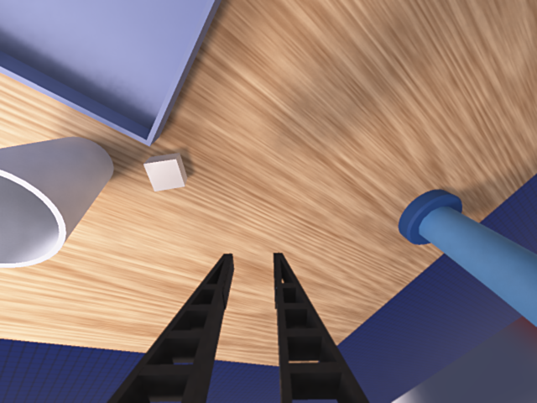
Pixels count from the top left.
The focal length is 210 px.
> Relative to the hand, does the block fall on the left or right?
Left.
> Which way is the cup from the hand, and how far along each of the hand's axes?
Left: 11.5 centimeters, then up: 4.2 centimeters, then forward: 1.8 centimeters.
> how far sideways is the surface at (352, 7) from the tool tip
Right: 8.1 centimeters.
> How far forward must the end effector still travel before its fingertips come level with the surface at (268, 149)?
~12.7 centimeters.
> Vertical misalignment, gripper frame, to the block: how much and which way?
Up: 3.0 centimeters.
> Check the distance from my fingertips to the surface at (211, 130).
~13.8 centimeters.
